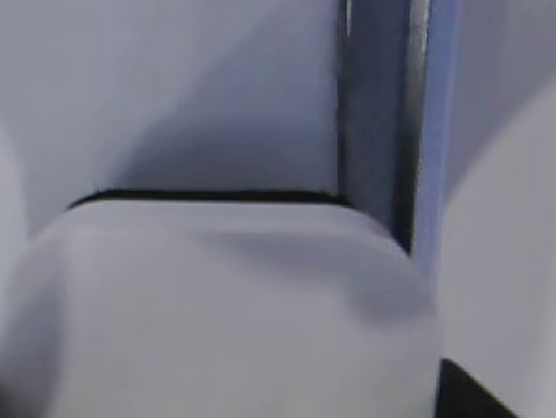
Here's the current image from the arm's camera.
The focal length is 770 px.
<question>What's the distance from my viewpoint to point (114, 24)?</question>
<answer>Somewhere near 5.2 in.</answer>
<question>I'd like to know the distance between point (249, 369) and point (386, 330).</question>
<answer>It comes to 0.7 in.</answer>
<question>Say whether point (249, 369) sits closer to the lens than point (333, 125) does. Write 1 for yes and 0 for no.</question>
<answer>1</answer>
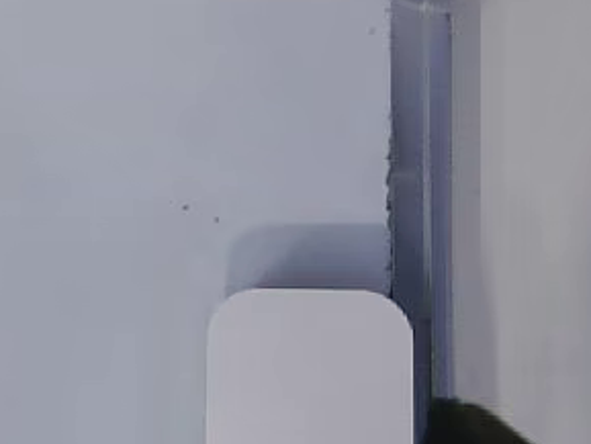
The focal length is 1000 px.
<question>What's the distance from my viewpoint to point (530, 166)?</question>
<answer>Somewhere near 13.2 in.</answer>
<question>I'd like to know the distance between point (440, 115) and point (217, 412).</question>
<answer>It comes to 4.7 in.</answer>
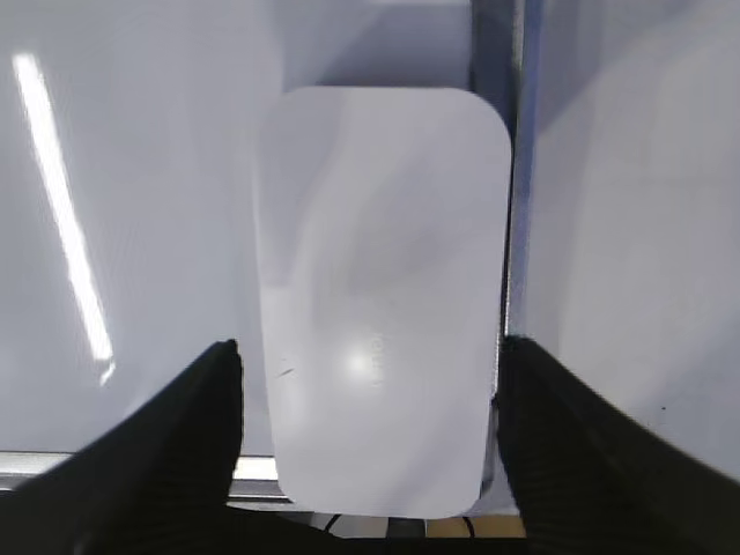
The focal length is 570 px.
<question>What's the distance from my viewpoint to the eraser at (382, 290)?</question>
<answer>Somewhere near 6.0 in.</answer>
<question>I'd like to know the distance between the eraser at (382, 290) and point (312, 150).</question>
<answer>It comes to 1.6 in.</answer>
